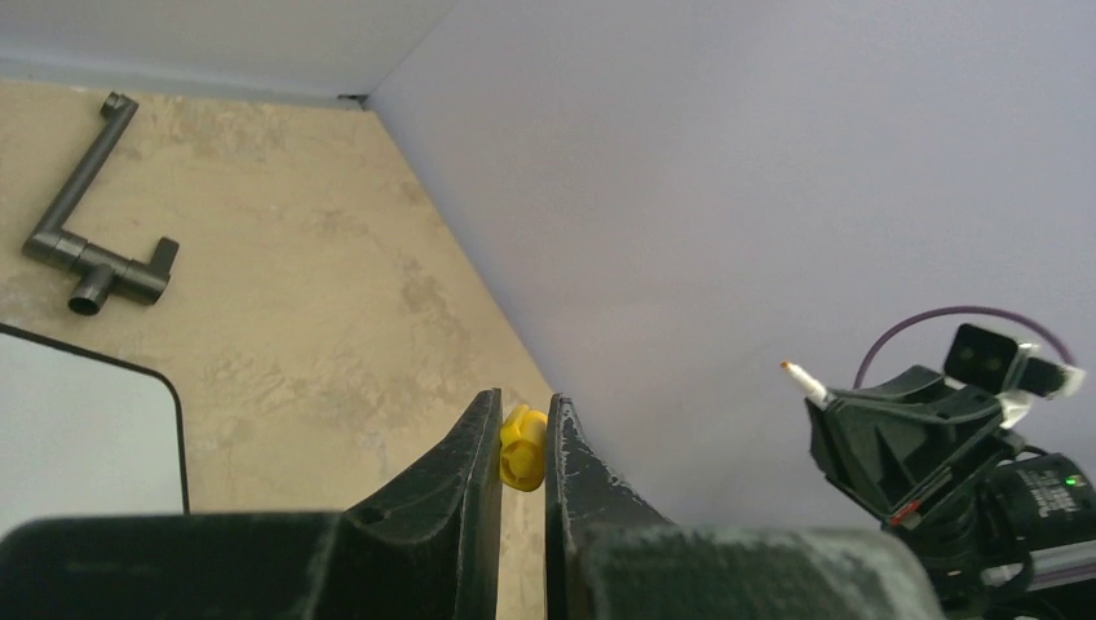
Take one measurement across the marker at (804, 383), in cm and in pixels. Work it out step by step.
Physical span ~ 3.3 cm
Edge pixels: (781, 365), (828, 401)
Span in pixels = sqrt((828 - 781)**2 + (401 - 365)**2) = 59 px
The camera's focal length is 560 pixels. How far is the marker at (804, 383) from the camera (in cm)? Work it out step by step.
Depth = focal length * physical span / span in pixels = 560 * 3.3 / 59 = 31.3 cm
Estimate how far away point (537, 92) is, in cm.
78.5
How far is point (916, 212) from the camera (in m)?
0.643
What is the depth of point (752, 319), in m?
0.754
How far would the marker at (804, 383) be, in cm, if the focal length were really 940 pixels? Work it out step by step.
Depth = focal length * physical span / span in pixels = 940 * 3.3 / 59 = 52.6 cm
